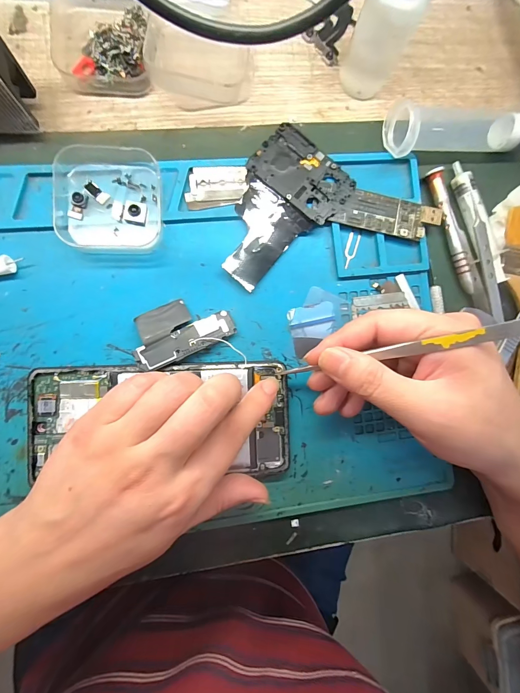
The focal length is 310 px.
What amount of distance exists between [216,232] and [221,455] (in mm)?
146

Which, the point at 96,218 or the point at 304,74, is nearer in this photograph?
the point at 96,218

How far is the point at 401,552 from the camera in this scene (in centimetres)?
98.8

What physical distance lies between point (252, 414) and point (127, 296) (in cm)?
11.4

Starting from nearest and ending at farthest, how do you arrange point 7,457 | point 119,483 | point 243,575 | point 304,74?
point 119,483 → point 7,457 → point 304,74 → point 243,575

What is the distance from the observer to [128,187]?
8.09 inches

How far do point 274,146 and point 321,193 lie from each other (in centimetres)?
4.6

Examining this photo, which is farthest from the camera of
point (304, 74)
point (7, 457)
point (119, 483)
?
point (304, 74)

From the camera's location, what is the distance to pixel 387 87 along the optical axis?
23.8cm

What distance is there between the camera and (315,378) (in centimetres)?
19.6

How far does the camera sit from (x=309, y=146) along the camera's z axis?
8.65 inches

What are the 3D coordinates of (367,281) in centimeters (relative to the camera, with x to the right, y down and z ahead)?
(7.8, -4.7, 22.7)

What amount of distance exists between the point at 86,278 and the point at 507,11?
15.22 inches

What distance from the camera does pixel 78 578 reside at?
0.146 metres

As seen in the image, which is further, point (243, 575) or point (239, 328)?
point (243, 575)

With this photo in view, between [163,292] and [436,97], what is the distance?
10.12 inches

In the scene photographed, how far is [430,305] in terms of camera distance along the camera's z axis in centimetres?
23.0

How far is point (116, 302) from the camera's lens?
0.208m

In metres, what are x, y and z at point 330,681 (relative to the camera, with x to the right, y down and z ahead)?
(0.054, 0.258, 0.241)

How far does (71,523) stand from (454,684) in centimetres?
136.4

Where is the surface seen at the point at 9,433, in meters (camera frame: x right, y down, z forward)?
(-0.159, 0.055, 0.198)

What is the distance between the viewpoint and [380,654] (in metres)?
0.924

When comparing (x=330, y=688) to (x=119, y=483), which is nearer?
(x=119, y=483)
